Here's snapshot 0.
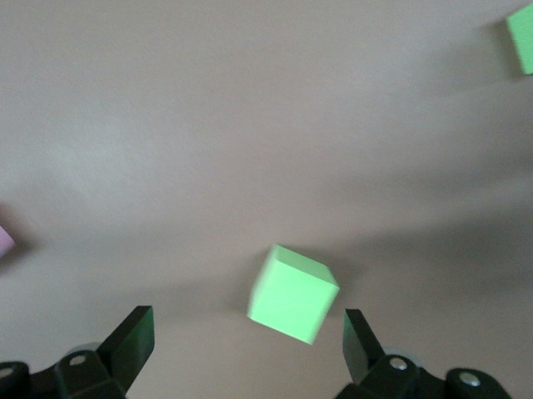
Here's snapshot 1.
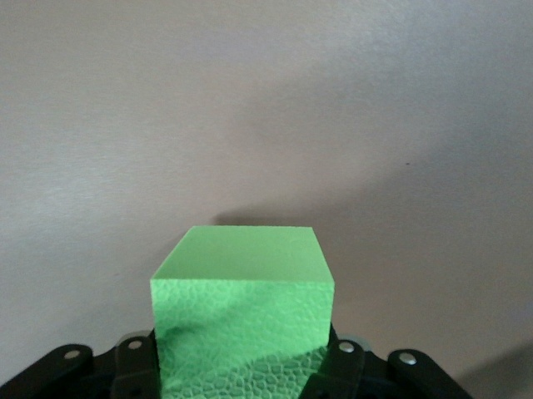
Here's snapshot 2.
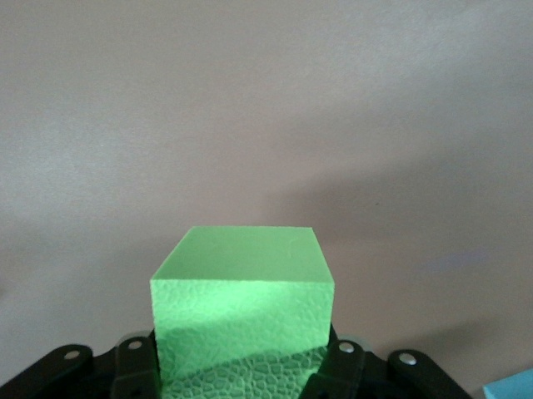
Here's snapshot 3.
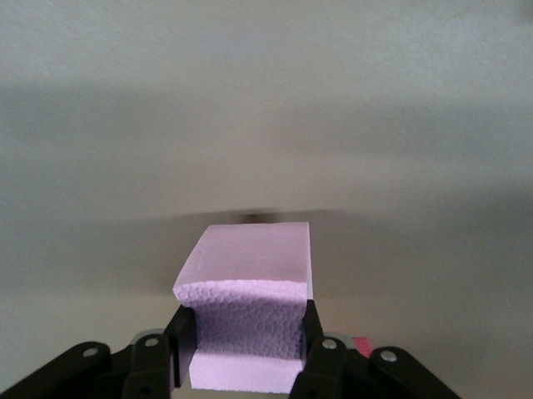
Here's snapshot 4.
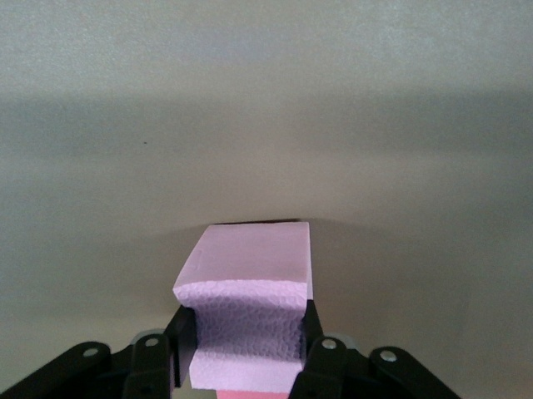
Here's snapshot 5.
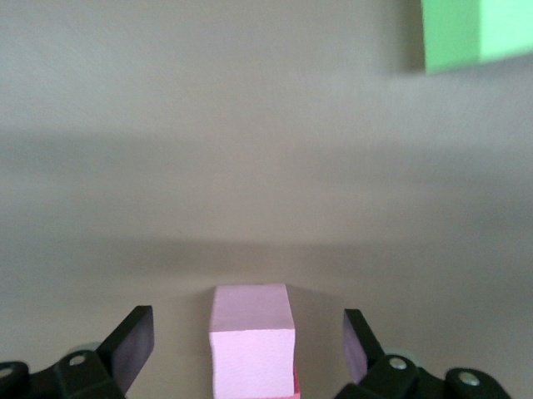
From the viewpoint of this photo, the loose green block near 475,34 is 191 mm away.
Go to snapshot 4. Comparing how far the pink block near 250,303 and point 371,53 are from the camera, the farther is point 371,53.
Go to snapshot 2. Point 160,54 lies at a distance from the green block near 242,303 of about 222 mm.
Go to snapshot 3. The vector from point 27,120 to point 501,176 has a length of 306 mm.
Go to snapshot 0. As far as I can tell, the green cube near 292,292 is 285 mm from the camera.
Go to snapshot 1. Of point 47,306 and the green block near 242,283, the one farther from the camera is point 47,306.
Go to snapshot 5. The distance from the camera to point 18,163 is 247 mm.
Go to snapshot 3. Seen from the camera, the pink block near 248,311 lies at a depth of 136 mm.
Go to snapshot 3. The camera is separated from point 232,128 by 200 mm.
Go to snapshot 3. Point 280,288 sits 132 mm from the camera.
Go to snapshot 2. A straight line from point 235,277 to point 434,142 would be 244 mm long.
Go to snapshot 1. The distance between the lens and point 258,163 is 171 mm.
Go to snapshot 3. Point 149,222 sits 220 mm from the camera.
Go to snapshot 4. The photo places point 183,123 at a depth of 173 mm.
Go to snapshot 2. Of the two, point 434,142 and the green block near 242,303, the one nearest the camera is the green block near 242,303.
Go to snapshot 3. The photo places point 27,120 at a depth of 195 mm.
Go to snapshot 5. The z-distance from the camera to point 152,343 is 152 mm.
